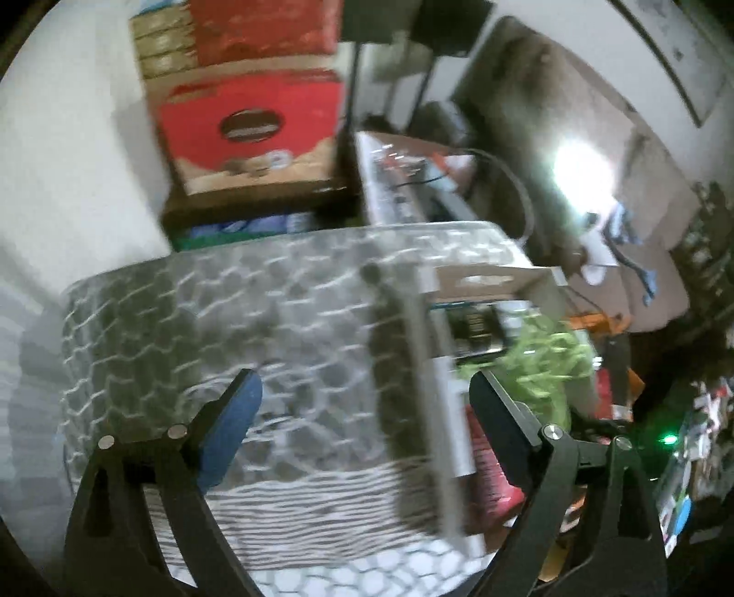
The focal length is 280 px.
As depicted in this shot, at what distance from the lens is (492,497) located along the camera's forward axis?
6.57 inches

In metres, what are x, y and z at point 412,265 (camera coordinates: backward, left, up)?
(-0.315, -0.054, 0.035)

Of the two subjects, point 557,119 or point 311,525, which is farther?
point 557,119

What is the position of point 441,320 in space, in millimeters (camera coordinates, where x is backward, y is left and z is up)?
(-251, -69, -21)

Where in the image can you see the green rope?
[546, 354]

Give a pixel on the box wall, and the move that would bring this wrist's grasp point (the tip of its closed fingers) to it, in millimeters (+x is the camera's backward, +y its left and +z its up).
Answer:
[425,368], offset (-103, -52, -26)

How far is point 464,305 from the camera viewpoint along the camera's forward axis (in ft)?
0.896

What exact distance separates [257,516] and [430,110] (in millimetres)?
1182

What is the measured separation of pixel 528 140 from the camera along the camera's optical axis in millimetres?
654

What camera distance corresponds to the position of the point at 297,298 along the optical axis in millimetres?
273

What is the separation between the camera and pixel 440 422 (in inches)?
8.10

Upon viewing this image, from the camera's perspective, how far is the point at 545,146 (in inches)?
24.81

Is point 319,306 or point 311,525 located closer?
point 311,525

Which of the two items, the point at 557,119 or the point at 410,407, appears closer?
the point at 410,407

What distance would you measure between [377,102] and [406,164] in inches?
17.44

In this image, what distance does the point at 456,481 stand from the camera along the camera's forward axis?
0.177 meters

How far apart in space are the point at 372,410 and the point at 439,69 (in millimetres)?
1056

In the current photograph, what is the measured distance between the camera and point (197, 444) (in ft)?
0.212

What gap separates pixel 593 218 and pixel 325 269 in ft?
1.644
